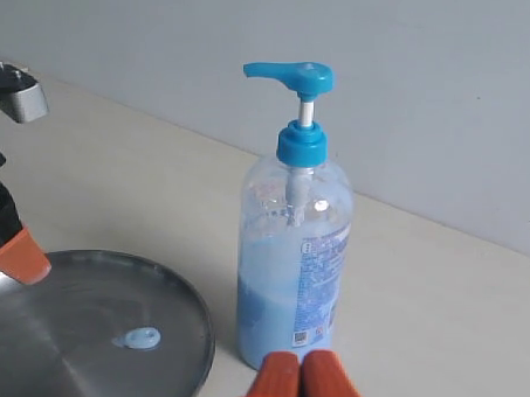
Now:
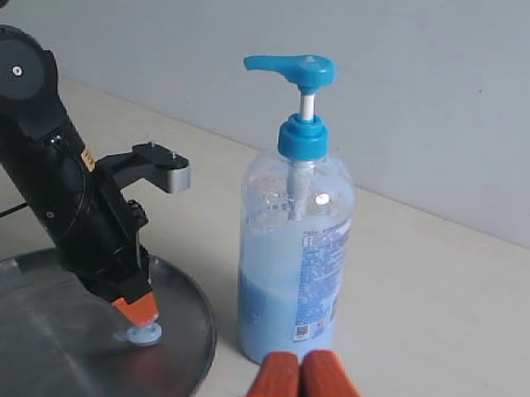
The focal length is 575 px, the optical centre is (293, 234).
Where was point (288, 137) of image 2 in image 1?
[287, 143]
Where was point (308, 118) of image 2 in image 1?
[307, 125]
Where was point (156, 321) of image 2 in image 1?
[154, 327]
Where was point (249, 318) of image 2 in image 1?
[248, 323]
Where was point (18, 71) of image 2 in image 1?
moved
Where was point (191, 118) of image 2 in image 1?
[189, 123]
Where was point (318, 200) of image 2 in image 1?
[317, 206]
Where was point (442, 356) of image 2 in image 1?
[440, 362]
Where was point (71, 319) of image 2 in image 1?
[69, 324]
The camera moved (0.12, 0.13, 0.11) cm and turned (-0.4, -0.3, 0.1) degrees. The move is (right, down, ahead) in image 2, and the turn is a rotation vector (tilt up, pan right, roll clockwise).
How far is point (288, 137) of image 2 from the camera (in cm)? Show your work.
In image 1: (287, 143)
Lens distortion: small
Without the rotation = (287, 143) rotated by (0.4, 0.3, -0.1) degrees = (290, 139)
Disparity in x = 290 − 288 = 2 px, too small to triangulate
Estimated depth ≈ 40.4 cm
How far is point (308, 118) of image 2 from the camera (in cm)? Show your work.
In image 1: (307, 125)
Lens distortion: small
Without the rotation = (307, 125) rotated by (0.4, 0.3, -0.1) degrees = (310, 121)
Disparity in y = 121 − 118 = 3 px, too small to triangulate
Estimated depth ≈ 40.2 cm
